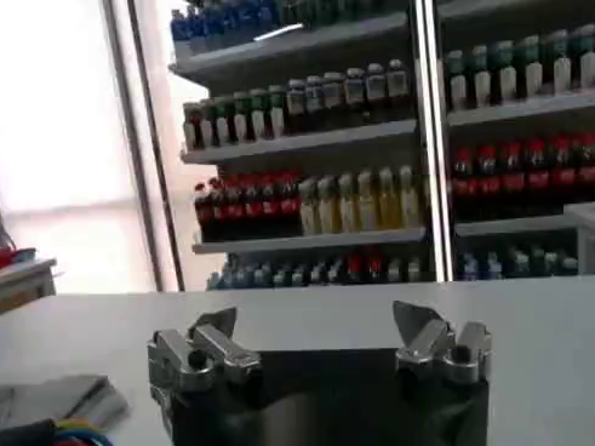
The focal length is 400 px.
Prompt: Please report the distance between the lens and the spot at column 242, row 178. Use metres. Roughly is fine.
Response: It's roughly 1.6m from the lens.

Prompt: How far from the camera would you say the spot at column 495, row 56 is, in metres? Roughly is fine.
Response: Close to 1.2m.

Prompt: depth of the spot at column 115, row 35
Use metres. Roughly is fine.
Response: About 2.2m.

